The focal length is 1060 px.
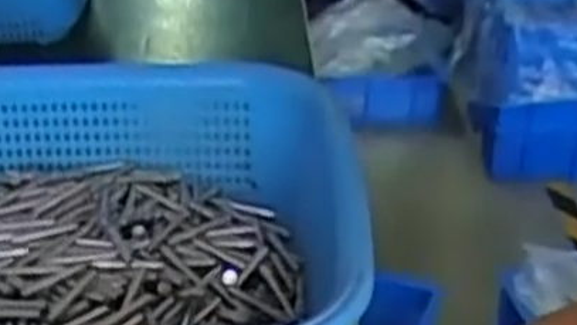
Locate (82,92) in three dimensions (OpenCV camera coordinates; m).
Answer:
(-0.099, -0.034, 0.506)

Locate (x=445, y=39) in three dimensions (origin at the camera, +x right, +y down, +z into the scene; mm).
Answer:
(378, -298, 2600)

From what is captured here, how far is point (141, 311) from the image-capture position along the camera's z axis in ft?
1.376

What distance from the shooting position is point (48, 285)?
0.433 metres

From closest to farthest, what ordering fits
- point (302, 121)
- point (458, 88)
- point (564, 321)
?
point (564, 321) < point (302, 121) < point (458, 88)

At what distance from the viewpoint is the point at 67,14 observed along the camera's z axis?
75.7 centimetres

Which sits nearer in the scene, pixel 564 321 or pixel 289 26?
pixel 564 321

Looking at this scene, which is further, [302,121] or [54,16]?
[54,16]

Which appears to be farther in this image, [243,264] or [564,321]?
[243,264]

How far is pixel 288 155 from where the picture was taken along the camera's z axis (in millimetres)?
509

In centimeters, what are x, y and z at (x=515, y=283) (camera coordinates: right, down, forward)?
(29.5, 15.8, 141.1)

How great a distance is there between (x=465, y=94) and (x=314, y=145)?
6.025ft

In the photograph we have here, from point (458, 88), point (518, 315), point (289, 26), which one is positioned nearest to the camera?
point (289, 26)

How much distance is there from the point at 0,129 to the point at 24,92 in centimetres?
2.5

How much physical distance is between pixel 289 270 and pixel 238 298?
0.134 ft

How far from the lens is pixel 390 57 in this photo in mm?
2813

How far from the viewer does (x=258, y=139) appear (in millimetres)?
507

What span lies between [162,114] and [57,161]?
6.1cm

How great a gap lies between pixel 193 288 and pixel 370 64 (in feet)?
7.720

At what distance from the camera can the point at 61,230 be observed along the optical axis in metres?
0.462

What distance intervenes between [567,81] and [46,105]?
1511 mm

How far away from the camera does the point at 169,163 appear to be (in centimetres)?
52.4

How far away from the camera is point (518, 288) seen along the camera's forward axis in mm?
1415
